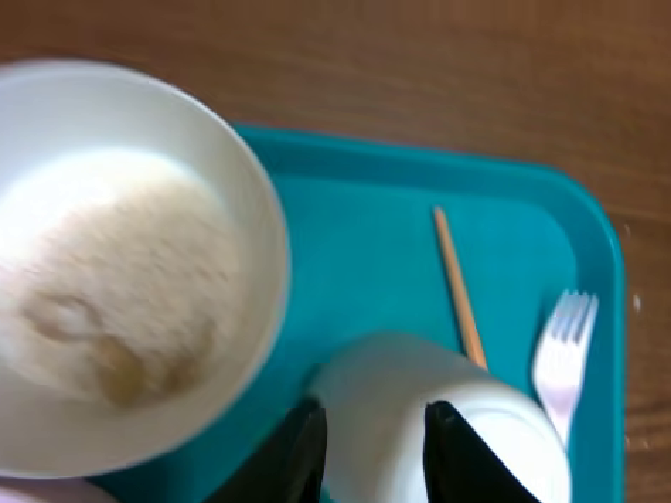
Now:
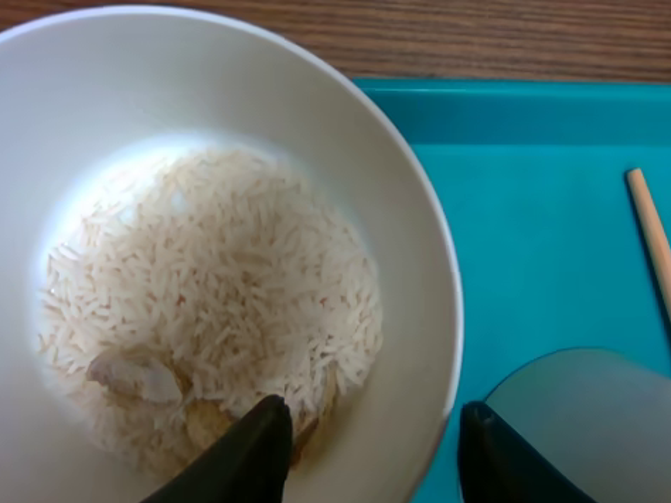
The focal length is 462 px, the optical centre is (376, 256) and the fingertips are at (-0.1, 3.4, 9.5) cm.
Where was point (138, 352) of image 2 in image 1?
[60, 298]
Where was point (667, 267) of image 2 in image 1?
[455, 275]
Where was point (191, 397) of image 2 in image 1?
[100, 333]
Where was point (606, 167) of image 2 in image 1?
[417, 205]
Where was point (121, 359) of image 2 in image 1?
[46, 302]
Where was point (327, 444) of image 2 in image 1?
[200, 376]
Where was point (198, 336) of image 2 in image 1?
[111, 291]
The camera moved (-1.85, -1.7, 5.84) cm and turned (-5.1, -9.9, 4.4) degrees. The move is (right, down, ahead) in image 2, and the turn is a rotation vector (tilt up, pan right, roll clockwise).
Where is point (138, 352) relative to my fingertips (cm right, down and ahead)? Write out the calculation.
In image 1: (60, 298)
Lens distortion: small
Corrected for the turn = (60, 298) rotated by (5.1, 9.9, -4.4) degrees = (169, 274)
Disparity in y = 274 - 352 = -78 px
Pixels from centre = 274 - 256 = 18 px
Depth = (focal length * move down - pixels from centre * move ahead) / disparity = (462 * (-1.7) - 18 * 5.84) / (-78) = (-785.4 - 105.12) / (-78) = -890.52 / (-78) = 11.4 cm
Right of the camera = (x - centre x) * depth / focal length = (138 - 376) * 11.4 / 462 = -5.9 cm
Down from the camera = (y - centre y) * depth / focal length = (352 - 256) * 11.4 / 462 = 2.4 cm
From the fingertips = (right, down, depth) - fingertips = (-5.9, 2.4, 11.4) - (-0.1, 3.4, 9.5) = (-5.8, -1.0, 1.9) cm
Between the fingers? no
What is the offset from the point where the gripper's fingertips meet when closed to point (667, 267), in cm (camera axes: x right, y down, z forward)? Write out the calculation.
In image 1: (455, 275)
Lens distortion: small
Corrected for the turn = (455, 275) rotated by (5.1, 9.9, -4.4) degrees = (540, 224)
Disparity in x = 540 - 667 = -127 px
Pixels from centre = 540 - 376 = 164 px
Depth = (focal length * move right - pixels from centre * move ahead) / disparity = (462 * (-1.85) - 164 * 5.84) / (-127) = (-854.7 - 957.76) / (-127) = -1812.46 / (-127) = 14.3 cm
Right of the camera = (x - centre x) * depth / focal length = (667 - 376) * 14.3 / 462 = 9.0 cm
Down from the camera = (y - centre y) * depth / focal length = (267 - 256) * 14.3 / 462 = 0.3 cm
From the fingertips = (right, down, depth) - fingertips = (9.0, 0.3, 14.3) - (-0.1, 3.4, 9.5) = (9.1, -3.1, 4.8) cm
Between the fingers? no
